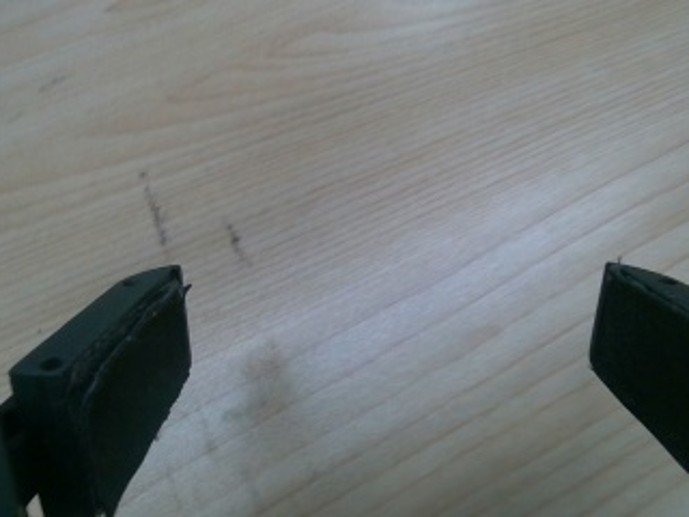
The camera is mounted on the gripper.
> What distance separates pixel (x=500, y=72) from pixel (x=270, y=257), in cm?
10.4 centimeters
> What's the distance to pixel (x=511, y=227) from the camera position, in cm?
14.4 centimeters
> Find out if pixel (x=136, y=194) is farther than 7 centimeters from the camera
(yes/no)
yes
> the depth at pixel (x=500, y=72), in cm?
16.5 centimeters
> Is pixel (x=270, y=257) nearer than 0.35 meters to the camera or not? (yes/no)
yes
